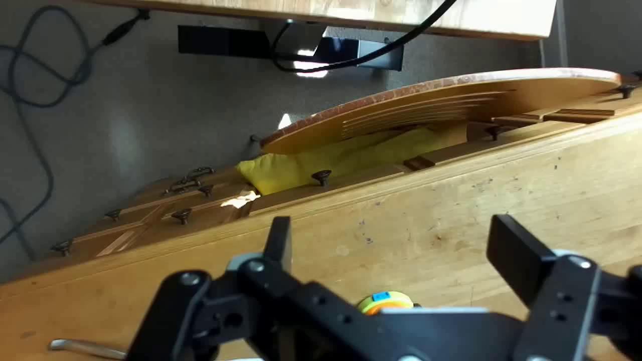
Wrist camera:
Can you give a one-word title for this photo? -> Workbench
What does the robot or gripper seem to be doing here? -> Working near an open drawer
Estimate how far pixel (529, 241) lies from pixel (239, 216) in the physical scene. -> ~40.3 centimeters
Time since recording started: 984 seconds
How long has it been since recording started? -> It has been 984 seconds since recording started.
Please verify whether the lens is less than 77 centimeters from pixel (239, 216). (Y/N) -> Y
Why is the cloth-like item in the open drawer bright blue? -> It's yellow, not blue.
Distance from camera to pixel (571, 52) minus distance to pixel (529, 241): what is it? -> ~99.7 centimeters
